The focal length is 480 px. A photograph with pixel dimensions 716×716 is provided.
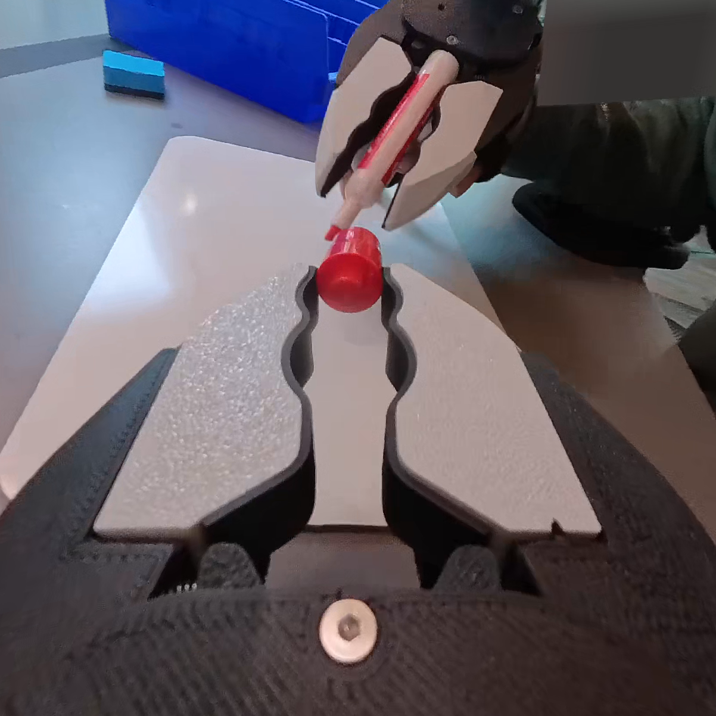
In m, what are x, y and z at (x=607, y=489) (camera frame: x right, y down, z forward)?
(0.036, 0.018, 0.072)

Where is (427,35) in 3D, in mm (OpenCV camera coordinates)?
(36, -170, 231)

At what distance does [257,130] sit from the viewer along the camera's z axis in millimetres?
425

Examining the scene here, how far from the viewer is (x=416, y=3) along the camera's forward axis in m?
0.235

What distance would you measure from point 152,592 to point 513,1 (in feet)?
0.989

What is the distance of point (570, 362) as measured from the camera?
29.7cm

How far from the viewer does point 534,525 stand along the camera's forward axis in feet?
0.222

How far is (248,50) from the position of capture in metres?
0.443

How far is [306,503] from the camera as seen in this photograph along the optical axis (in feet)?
0.264

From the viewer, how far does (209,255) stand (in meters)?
0.268

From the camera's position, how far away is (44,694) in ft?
0.160

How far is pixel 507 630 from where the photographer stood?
0.178ft

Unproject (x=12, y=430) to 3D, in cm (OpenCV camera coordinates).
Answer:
(-12.1, 2.3, 17.0)

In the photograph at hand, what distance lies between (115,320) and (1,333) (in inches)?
1.67
